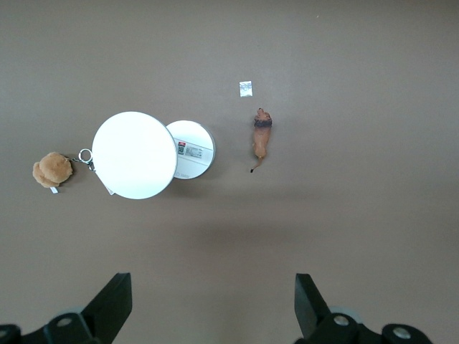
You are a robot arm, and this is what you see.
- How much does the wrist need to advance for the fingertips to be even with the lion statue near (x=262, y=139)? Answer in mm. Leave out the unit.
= 377
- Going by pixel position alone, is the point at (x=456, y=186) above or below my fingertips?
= above
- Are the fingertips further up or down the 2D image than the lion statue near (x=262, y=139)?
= down
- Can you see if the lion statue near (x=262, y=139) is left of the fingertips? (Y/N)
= N
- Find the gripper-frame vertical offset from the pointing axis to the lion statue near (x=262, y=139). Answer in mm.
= 98 up
